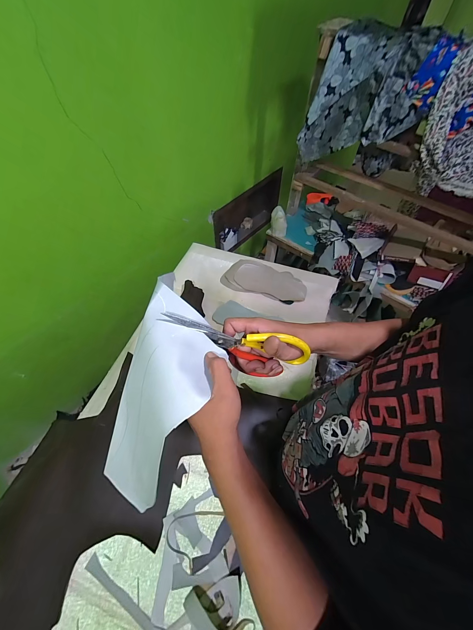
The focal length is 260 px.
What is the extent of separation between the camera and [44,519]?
587mm

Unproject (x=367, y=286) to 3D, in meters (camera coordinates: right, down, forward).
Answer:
(0.569, -0.123, 1.119)

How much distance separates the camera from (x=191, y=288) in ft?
2.991

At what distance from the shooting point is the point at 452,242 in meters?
0.944

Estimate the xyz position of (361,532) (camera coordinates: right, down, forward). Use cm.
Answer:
(10.5, 18.2, 21.6)

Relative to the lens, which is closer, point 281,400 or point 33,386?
point 281,400

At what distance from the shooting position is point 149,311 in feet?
1.080

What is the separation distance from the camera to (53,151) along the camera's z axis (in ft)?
2.463

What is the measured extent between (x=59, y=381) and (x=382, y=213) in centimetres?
162.9

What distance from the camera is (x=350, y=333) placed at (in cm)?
39.9

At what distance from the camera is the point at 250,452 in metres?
0.670

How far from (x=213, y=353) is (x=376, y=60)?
959 mm

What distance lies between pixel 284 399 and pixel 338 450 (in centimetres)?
45.2

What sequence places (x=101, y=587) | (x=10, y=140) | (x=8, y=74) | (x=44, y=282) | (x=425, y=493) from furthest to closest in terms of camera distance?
(x=44, y=282) > (x=10, y=140) > (x=8, y=74) > (x=101, y=587) > (x=425, y=493)

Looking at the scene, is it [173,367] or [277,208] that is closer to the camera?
[173,367]

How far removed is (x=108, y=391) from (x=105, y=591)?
0.422 meters

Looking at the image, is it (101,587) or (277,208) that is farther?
(277,208)

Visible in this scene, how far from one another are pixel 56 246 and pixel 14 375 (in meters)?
0.550

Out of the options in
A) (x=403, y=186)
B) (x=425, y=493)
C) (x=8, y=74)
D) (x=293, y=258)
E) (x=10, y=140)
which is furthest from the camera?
(x=293, y=258)

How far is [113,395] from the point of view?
741 millimetres

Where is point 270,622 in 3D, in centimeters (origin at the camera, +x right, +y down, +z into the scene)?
(3.5, 31.0, 25.9)

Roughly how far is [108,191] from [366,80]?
2.944 feet

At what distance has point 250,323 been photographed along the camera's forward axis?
0.378 m
